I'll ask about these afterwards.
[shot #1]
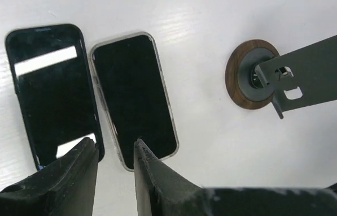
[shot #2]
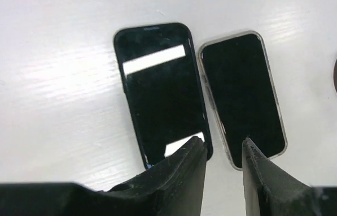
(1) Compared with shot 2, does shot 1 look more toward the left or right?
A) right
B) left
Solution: A
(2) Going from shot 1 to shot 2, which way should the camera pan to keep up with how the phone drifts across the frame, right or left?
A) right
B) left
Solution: A
